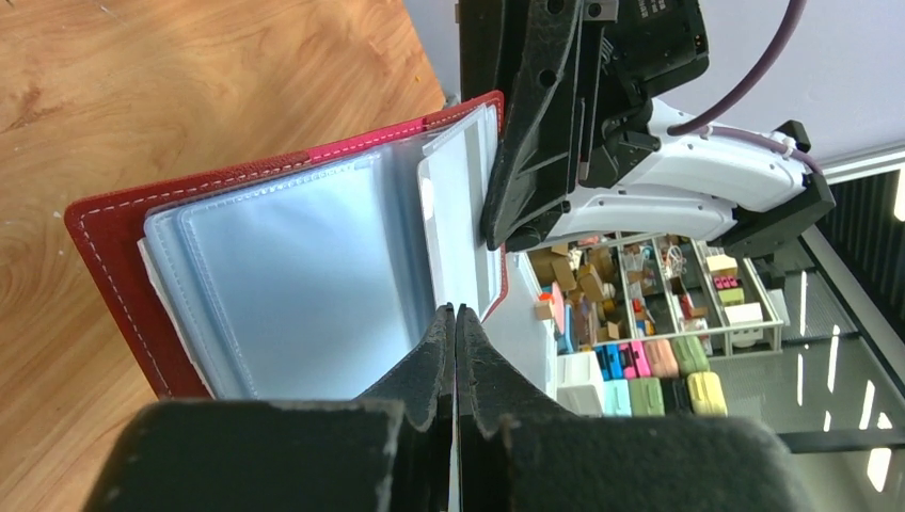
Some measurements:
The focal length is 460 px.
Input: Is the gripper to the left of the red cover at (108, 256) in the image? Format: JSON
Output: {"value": false}
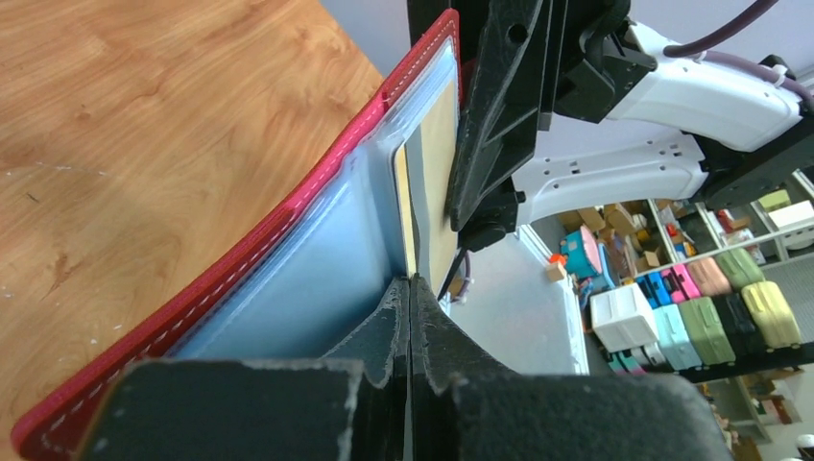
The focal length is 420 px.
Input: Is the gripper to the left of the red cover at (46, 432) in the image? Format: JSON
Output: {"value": false}
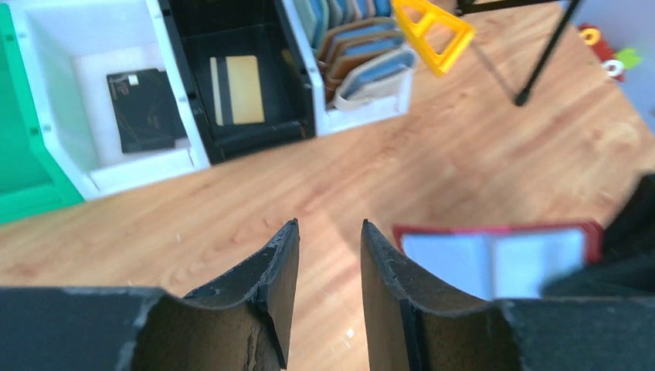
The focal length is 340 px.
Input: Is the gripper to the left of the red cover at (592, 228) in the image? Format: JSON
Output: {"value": true}
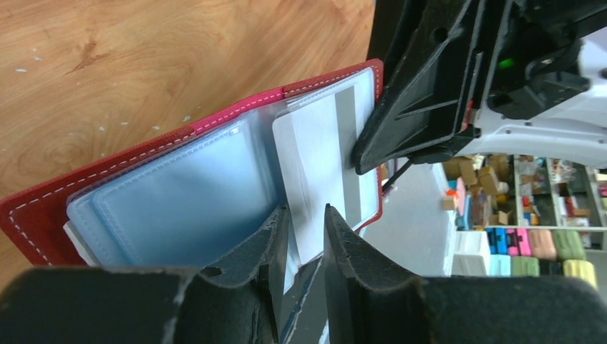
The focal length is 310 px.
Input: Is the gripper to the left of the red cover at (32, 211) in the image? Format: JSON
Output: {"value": false}
